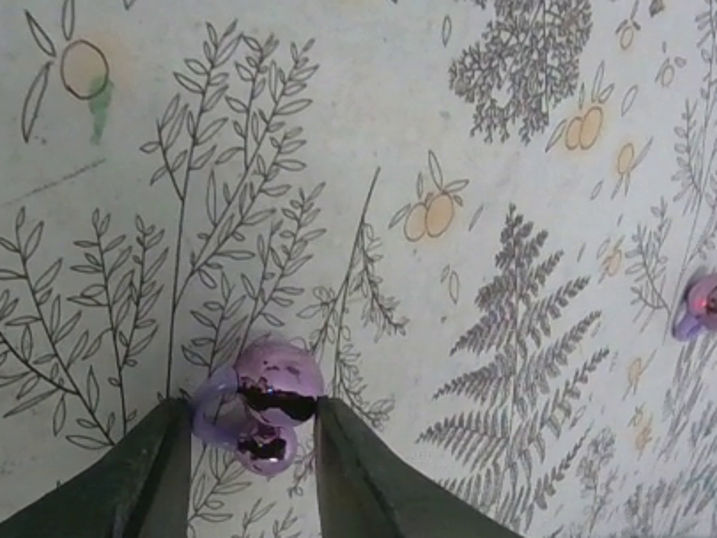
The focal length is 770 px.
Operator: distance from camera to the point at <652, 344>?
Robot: roughly 29.2 centimetres
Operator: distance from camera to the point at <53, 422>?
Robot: roughly 12.7 centimetres
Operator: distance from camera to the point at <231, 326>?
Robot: roughly 15.0 centimetres
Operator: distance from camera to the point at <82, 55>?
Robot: roughly 11.4 centimetres
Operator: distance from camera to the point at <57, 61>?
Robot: roughly 11.1 centimetres
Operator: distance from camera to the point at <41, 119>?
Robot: roughly 11.2 centimetres
